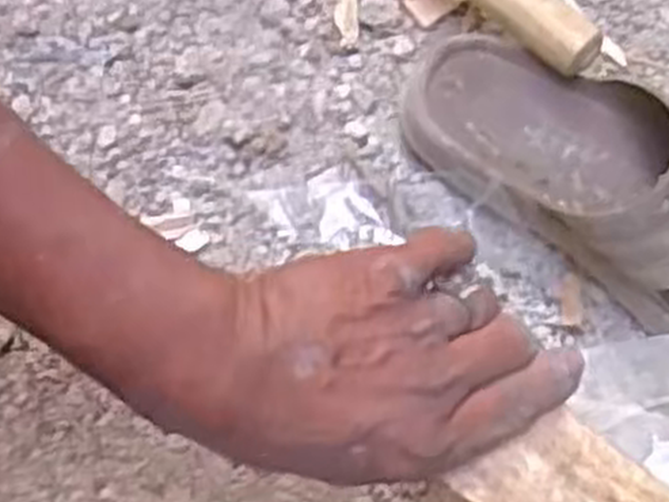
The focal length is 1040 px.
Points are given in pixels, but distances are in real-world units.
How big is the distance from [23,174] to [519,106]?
32.6 cm

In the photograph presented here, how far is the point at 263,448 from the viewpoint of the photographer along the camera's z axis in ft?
1.223

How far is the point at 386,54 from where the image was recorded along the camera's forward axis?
614 mm

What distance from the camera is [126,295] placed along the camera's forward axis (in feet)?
1.146

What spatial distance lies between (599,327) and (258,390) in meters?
0.264

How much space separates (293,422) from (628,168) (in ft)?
0.938

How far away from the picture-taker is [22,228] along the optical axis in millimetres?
336

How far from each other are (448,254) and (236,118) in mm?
239

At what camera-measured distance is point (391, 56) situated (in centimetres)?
61.3

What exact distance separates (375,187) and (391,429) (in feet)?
0.747

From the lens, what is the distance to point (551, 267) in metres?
0.578

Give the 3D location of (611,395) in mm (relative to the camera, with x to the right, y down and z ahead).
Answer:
(142, 74, 540)

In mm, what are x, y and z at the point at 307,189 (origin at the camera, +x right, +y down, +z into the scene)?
(-15, -35, 588)

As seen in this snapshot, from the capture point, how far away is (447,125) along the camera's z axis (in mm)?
565

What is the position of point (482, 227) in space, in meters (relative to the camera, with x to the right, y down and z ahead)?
(0.083, -0.014, 0.581)

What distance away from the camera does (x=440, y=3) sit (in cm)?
62.5

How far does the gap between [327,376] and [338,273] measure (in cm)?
3.8

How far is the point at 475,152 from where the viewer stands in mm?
563
